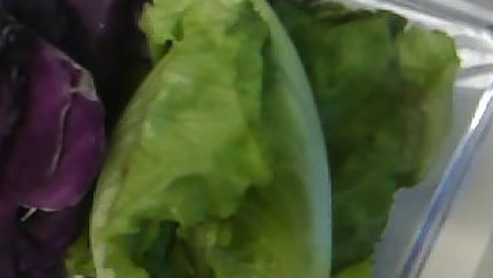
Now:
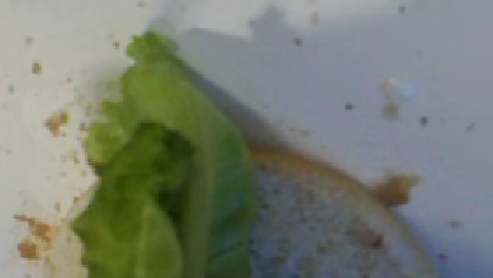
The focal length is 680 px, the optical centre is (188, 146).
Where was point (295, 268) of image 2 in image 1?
out of view
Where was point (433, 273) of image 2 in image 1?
out of view
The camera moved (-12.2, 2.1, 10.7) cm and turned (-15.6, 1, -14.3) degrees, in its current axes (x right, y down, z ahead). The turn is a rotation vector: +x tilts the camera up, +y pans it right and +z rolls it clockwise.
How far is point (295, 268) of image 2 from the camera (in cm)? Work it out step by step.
In image 1: out of view, so can't triangulate
Estimated depth ≈ 13.8 cm
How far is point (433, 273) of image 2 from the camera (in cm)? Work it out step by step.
In image 1: out of view, so can't triangulate
Estimated depth ≈ 13.9 cm
